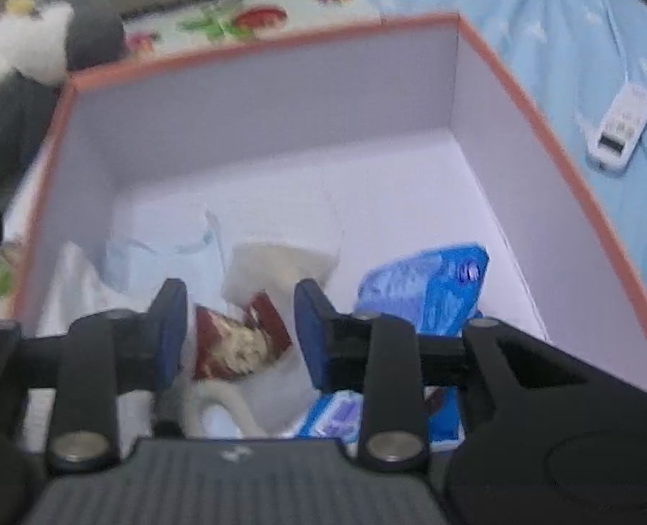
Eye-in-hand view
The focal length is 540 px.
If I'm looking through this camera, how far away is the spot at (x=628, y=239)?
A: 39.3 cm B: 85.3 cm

A

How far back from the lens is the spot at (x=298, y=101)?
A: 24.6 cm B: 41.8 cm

B

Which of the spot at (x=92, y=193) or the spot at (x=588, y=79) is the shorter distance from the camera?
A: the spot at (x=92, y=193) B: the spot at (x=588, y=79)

A

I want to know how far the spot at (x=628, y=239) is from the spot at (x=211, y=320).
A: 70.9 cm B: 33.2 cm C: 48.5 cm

B

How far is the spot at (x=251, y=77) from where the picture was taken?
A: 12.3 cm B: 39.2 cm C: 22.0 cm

B

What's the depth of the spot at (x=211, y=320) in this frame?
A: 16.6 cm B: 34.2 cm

B

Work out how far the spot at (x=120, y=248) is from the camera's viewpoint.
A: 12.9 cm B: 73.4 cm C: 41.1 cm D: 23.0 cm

C

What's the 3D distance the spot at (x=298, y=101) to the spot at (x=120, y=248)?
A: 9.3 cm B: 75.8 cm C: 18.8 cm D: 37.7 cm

C

